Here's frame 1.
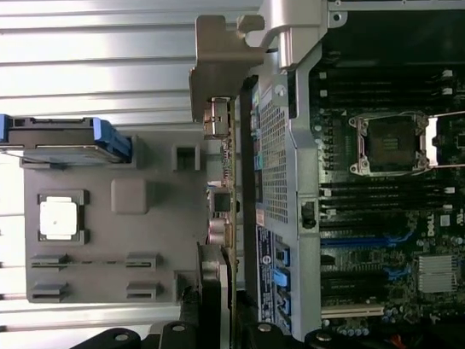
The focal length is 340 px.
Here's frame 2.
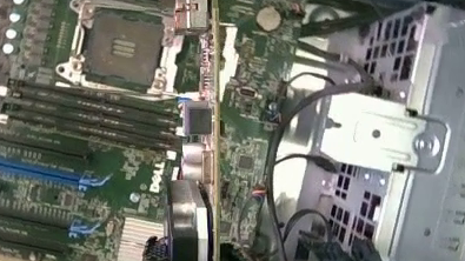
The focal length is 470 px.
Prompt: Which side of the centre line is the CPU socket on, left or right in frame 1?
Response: Right.

